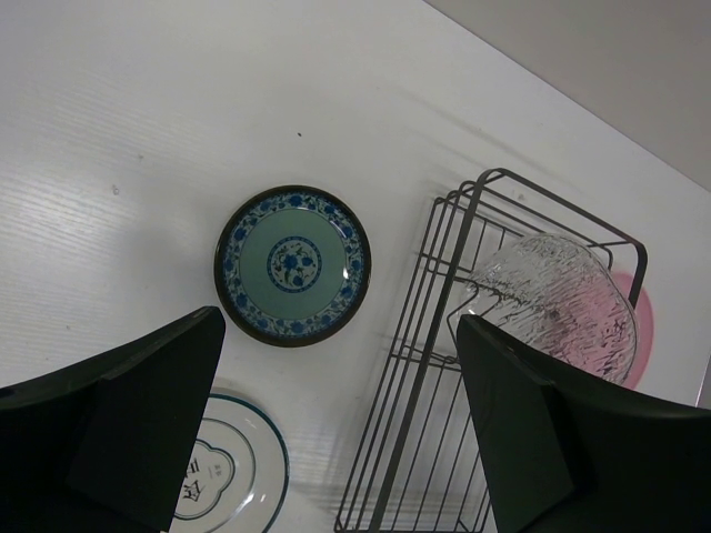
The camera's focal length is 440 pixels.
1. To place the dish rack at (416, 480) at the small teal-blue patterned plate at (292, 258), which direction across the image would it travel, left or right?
left
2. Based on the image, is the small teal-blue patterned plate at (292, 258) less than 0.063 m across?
No.
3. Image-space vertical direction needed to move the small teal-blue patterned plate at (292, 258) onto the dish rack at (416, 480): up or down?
down
